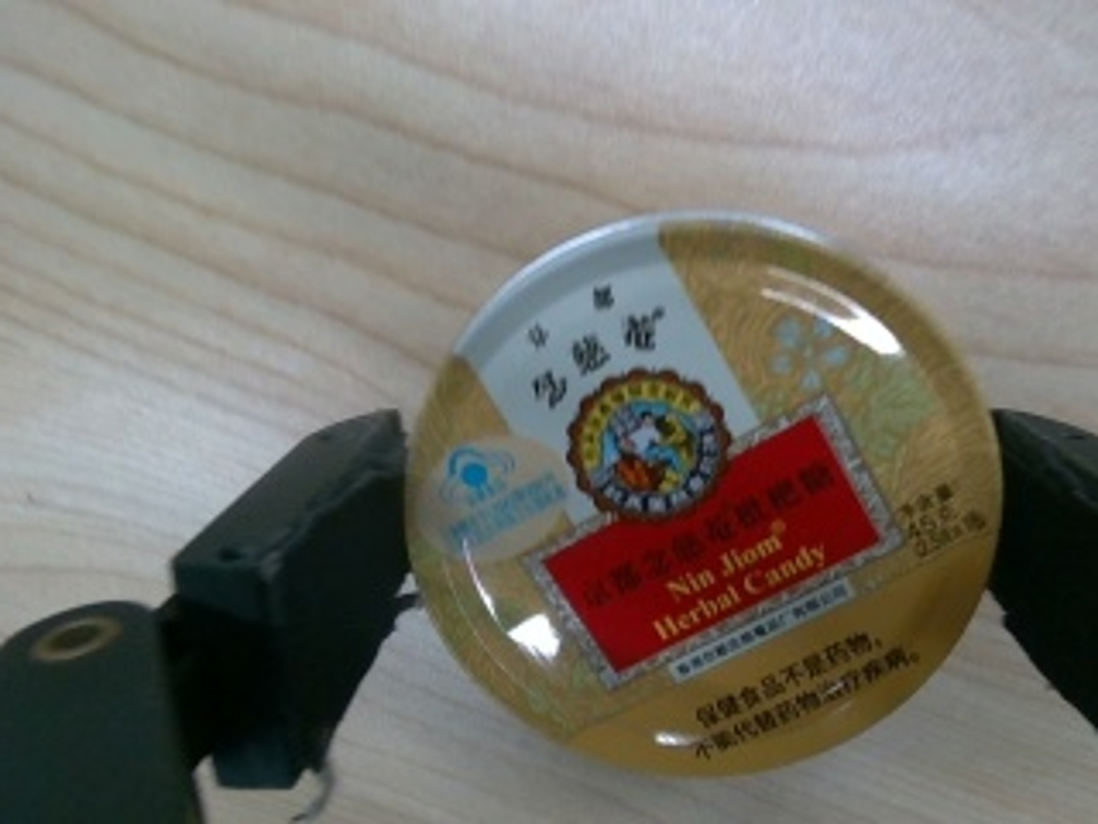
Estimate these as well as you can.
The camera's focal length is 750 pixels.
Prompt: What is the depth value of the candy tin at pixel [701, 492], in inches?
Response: 3.0 inches

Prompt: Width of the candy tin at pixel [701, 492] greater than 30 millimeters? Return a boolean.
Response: True

